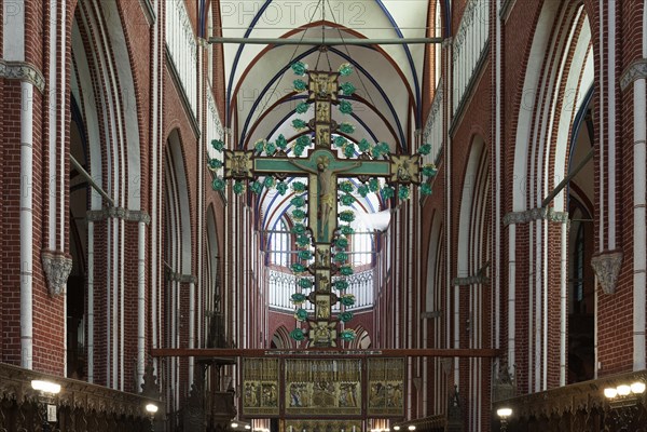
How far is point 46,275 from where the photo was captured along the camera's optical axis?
14.9 meters

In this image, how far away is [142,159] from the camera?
23.3 m

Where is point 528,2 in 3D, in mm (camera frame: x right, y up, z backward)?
(3767, 3905, -21875)

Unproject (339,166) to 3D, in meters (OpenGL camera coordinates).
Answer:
(0.30, 0.94, -22.75)

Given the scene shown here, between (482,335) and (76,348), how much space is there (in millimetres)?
13247

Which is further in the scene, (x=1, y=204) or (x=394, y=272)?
(x=394, y=272)

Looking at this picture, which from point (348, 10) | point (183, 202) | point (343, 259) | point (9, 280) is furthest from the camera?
point (348, 10)

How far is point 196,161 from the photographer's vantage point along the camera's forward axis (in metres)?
32.2

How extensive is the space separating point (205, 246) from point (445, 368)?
7.73m

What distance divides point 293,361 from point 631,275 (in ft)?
34.1

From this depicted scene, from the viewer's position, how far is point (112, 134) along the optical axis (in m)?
22.7

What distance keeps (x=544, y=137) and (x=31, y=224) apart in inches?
456

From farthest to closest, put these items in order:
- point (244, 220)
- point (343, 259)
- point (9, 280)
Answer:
point (244, 220), point (343, 259), point (9, 280)

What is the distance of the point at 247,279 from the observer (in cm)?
5309

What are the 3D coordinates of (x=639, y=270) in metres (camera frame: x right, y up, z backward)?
(3.75, -0.65, -14.13)

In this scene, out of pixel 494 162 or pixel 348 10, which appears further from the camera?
pixel 348 10

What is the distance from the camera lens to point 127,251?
2312 centimetres

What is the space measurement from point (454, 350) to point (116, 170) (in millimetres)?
7470

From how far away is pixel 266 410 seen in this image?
23.8 metres

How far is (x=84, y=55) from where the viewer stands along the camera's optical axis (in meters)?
22.1

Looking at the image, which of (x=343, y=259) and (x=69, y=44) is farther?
(x=343, y=259)

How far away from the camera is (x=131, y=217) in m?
23.1

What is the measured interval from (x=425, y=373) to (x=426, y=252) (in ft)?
15.2
